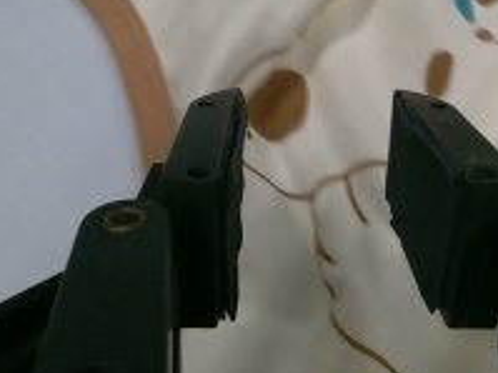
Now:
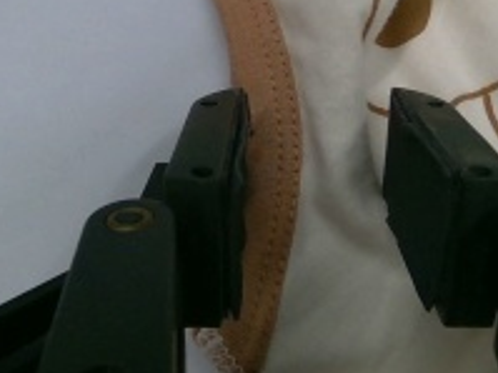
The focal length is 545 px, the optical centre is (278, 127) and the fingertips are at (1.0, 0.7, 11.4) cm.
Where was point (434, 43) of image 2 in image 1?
[308, 135]
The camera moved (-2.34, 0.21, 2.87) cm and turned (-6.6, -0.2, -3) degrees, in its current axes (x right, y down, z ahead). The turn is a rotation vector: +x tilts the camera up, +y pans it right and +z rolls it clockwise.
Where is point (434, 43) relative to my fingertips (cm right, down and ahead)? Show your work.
Match in image 1: (308, 135)
Lens distortion: small
With the camera's turn undone = (308, 135) rotated by (6.6, 0.2, 3) degrees = (311, 74)
Shift in x = 311 - 434 = -123 px
Pixels from centre = 311 - 278 = 33 px
Depth = (focal length * move right - pixels from centre * move ahead) / shift = (545 * (-2.34) - 33 * 2.87) / (-123) = (-1275.3 - 94.71) / (-123) = -1370.01 / (-123) = 11.1 cm
Right of the camera = (x - centre x) * depth / focal length = (434 - 278) * 11.1 / 545 = 3.2 cm
Down from the camera = (y - centre y) * depth / focal length = (43 - 127) * 11.1 / 545 = -1.7 cm
From the fingertips = (right, down, depth) - fingertips = (3.2, -1.7, 11.1) - (1.0, 0.7, 11.4) = (2.2, -2.4, -0.3) cm
Between the fingers? no
